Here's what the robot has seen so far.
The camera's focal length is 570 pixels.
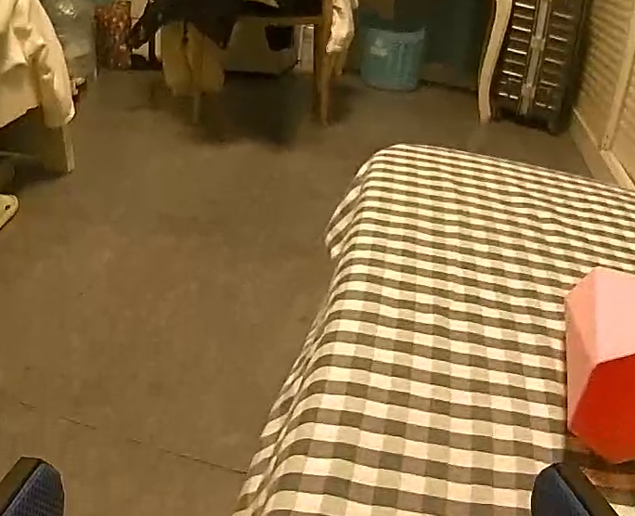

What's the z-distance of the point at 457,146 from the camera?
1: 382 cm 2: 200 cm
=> 2
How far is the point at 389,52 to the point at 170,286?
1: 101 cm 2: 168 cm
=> 2
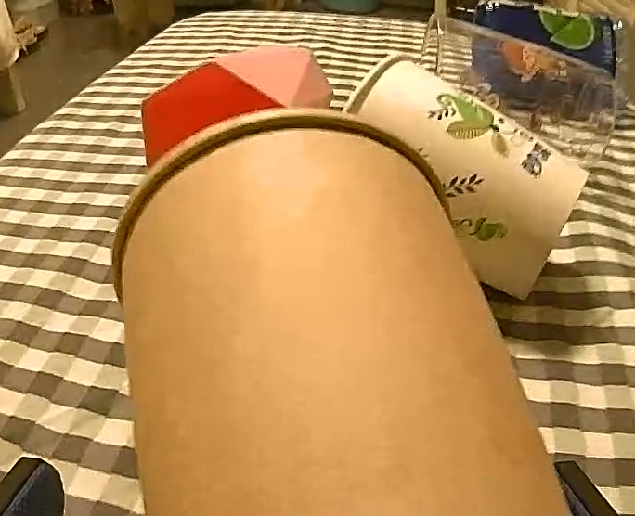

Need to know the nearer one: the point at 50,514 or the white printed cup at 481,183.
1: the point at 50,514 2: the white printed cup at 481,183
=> 1
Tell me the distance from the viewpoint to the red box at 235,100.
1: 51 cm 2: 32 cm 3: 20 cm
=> 3
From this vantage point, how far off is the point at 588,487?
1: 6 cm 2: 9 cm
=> 2
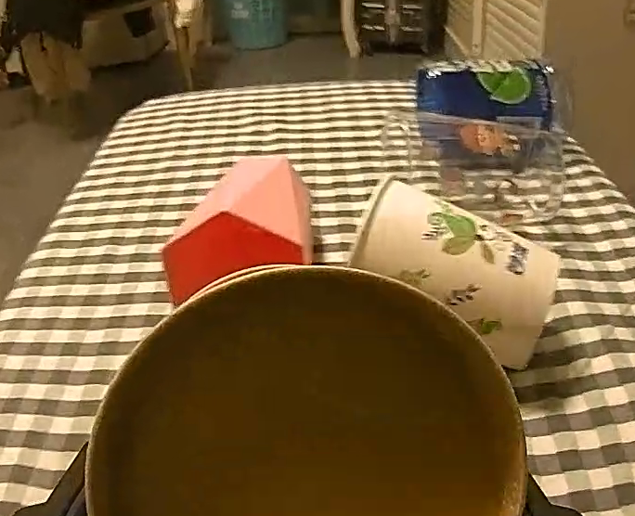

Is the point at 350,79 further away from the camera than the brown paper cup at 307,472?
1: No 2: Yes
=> 2
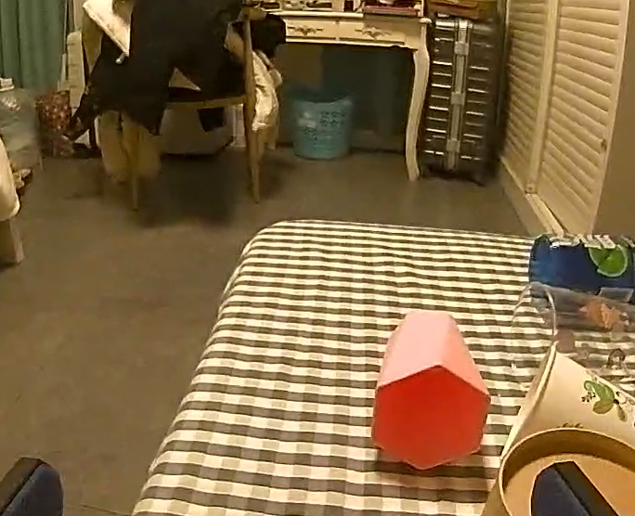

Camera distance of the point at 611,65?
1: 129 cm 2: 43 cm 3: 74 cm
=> 1
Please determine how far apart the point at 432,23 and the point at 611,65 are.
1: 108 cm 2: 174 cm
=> 1
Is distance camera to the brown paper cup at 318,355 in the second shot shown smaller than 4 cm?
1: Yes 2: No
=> 2
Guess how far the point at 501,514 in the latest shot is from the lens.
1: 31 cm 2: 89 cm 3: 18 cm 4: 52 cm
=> 3
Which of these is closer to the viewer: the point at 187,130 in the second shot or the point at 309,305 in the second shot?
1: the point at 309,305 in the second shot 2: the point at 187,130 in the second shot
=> 1
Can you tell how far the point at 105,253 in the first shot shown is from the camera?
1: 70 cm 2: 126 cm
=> 2
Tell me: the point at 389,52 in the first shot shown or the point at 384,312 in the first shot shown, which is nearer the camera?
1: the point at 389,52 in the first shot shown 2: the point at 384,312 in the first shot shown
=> 2
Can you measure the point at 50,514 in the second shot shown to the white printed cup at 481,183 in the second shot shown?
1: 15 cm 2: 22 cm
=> 1
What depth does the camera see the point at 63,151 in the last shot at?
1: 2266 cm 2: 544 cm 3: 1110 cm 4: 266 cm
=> 4
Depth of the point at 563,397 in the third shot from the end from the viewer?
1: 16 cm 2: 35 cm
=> 1
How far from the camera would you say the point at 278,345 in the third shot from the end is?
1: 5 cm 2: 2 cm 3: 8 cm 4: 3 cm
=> 3
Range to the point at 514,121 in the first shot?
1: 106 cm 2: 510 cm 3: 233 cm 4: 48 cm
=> 3
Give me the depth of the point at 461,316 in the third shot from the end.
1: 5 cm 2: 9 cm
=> 2
